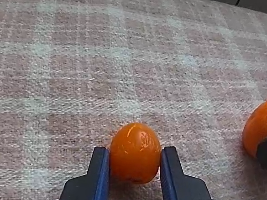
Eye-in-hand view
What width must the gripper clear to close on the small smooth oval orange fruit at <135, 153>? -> 0.9 inches
